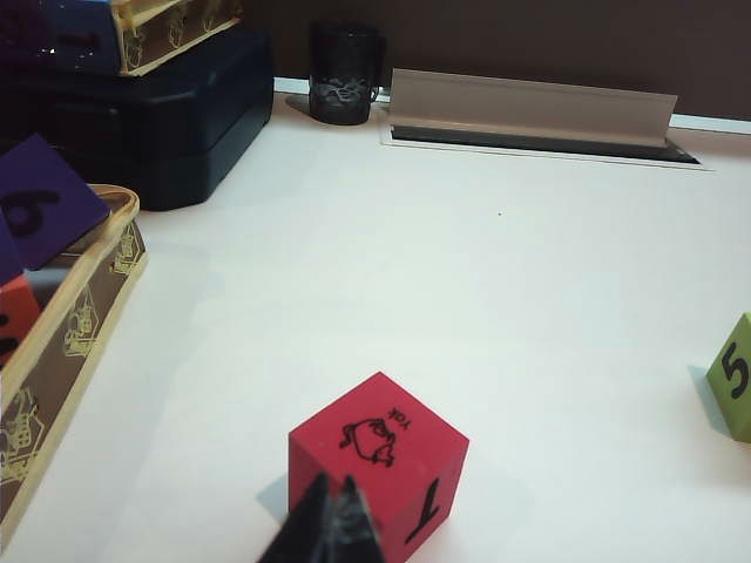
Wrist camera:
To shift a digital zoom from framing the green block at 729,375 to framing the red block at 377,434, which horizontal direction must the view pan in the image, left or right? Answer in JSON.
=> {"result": "left"}
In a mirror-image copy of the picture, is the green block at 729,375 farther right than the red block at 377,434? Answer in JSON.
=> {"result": "no"}
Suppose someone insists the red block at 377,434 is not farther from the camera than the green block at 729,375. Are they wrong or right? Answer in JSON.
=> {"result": "right"}
